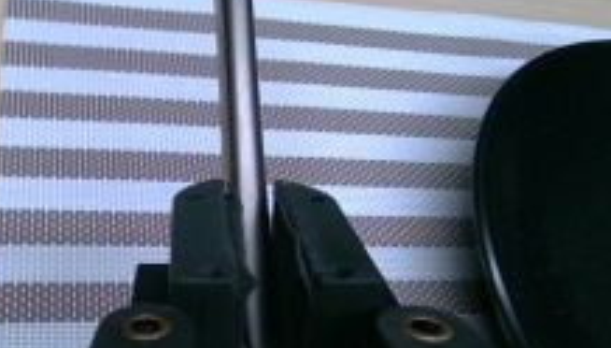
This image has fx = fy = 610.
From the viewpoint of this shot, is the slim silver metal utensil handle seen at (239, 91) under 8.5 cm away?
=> no
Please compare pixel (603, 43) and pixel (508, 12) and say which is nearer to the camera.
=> pixel (603, 43)
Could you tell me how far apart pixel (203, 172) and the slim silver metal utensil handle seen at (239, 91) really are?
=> 8 cm
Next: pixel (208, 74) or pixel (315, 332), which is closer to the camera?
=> pixel (315, 332)
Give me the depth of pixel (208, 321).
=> 8 cm
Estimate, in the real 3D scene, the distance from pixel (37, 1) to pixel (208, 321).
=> 18 cm
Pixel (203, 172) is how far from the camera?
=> 19 cm
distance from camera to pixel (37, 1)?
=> 21 cm
